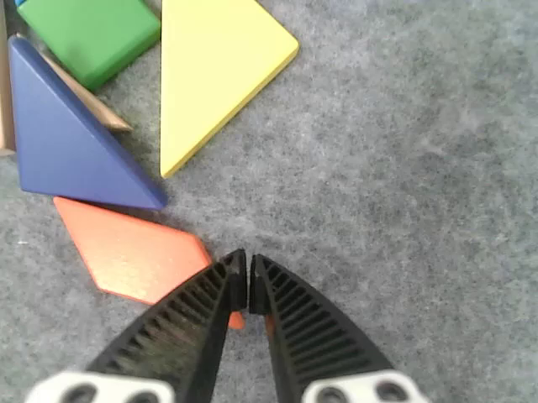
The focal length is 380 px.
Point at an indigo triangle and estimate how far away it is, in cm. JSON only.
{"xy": [66, 143], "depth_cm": 12.9}
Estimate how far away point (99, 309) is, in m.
0.138
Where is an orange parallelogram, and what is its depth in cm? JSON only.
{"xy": [134, 256], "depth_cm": 13.3}
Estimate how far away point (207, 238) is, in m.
0.141
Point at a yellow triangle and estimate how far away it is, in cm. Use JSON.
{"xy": [211, 75], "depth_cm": 14.1}
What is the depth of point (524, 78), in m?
0.147
